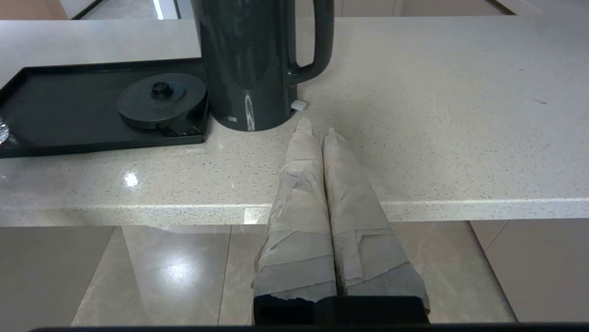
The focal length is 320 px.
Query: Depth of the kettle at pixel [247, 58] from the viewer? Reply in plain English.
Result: The depth is 39.0 cm.
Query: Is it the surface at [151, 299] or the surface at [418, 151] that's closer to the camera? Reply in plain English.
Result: I'd say the surface at [418, 151].
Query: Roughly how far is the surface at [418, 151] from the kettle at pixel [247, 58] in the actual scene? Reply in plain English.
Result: They're about 26.0 cm apart.
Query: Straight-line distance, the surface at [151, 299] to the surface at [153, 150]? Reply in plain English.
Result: Best guess: 91.1 cm.
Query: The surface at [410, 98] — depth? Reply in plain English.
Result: Approximately 52.7 cm.
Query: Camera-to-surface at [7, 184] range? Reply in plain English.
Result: Approximately 38.1 cm.
